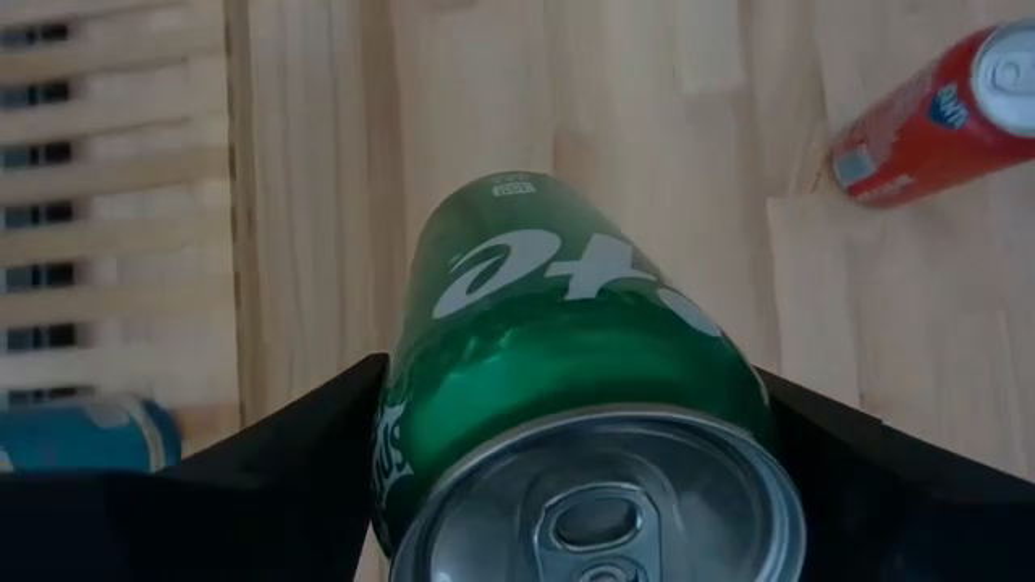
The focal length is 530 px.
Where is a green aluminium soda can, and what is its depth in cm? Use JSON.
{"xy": [576, 468], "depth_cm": 6.3}
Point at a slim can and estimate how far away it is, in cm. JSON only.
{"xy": [946, 131], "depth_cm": 24.3}
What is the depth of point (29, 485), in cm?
3.5
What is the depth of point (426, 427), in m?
0.06
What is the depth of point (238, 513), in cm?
5.2
